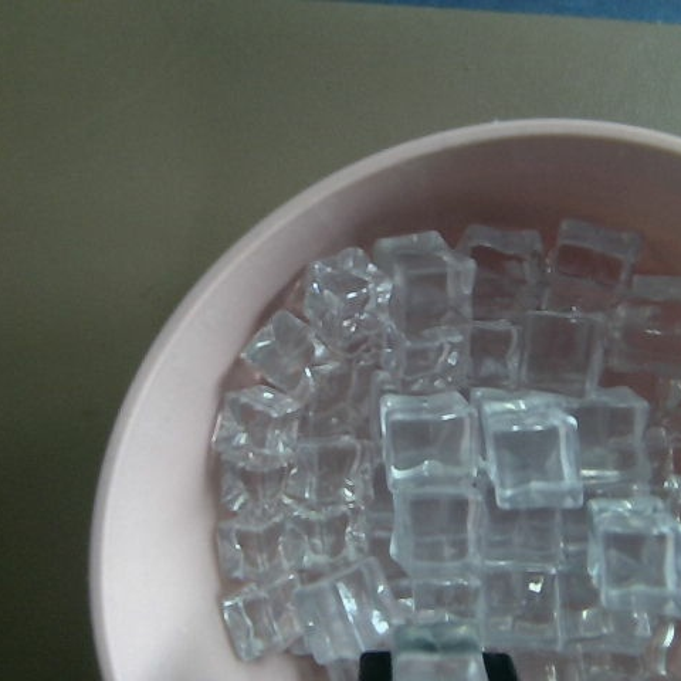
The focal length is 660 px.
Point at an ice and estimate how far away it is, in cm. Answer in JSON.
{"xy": [491, 453], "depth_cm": 17.7}
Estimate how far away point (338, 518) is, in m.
0.192
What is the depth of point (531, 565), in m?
0.183
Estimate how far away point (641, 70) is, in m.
0.238
